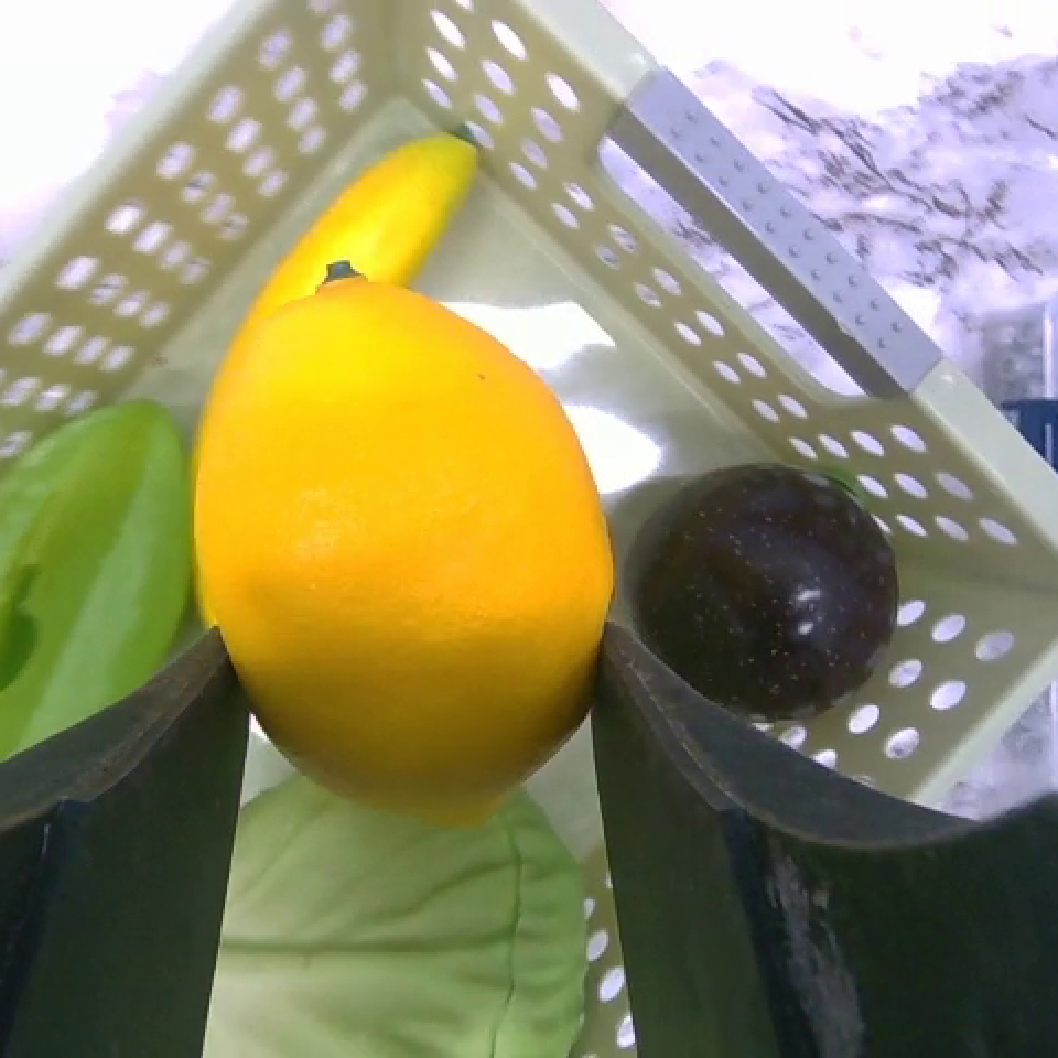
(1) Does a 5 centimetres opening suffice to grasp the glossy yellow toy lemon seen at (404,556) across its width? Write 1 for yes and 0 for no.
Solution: 0
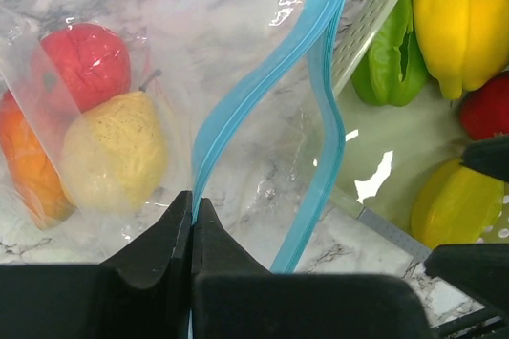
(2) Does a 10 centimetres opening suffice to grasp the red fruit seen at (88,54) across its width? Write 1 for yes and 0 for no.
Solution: 1
